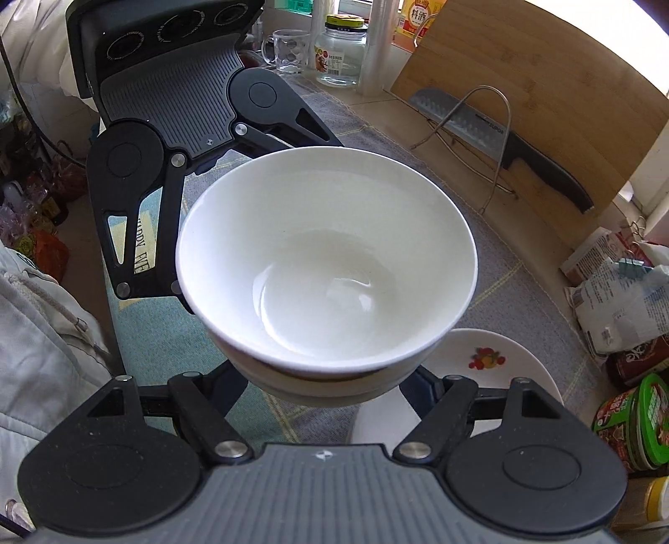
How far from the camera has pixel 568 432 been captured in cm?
4.8

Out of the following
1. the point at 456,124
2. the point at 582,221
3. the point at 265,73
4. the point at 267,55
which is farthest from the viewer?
the point at 267,55

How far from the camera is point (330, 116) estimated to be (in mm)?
437

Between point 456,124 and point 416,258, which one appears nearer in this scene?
point 416,258

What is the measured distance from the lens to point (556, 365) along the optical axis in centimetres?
24.1

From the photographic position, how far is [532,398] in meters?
0.072

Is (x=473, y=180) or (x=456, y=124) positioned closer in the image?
(x=456, y=124)

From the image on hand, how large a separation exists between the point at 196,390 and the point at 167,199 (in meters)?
0.093

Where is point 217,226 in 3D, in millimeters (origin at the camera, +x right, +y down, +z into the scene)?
(-41, -23, 113)

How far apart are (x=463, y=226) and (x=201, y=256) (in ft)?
0.310

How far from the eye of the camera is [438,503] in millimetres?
39

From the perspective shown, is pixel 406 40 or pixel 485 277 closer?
pixel 485 277

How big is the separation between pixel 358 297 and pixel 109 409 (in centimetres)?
10.4

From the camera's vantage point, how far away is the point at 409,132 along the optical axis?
44.1 centimetres

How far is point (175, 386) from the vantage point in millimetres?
84

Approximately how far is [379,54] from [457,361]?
20.45 inches

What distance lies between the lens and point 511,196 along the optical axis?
382 mm

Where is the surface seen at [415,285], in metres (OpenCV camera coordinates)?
(0.037, 0.000, 0.120)

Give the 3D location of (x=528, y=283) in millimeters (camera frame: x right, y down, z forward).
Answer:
(231, -4, 295)

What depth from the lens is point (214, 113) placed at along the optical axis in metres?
0.138

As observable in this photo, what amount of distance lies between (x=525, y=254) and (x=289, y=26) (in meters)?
0.871

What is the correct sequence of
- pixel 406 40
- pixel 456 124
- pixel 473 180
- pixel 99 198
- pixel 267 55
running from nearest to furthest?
pixel 99 198 → pixel 456 124 → pixel 473 180 → pixel 406 40 → pixel 267 55
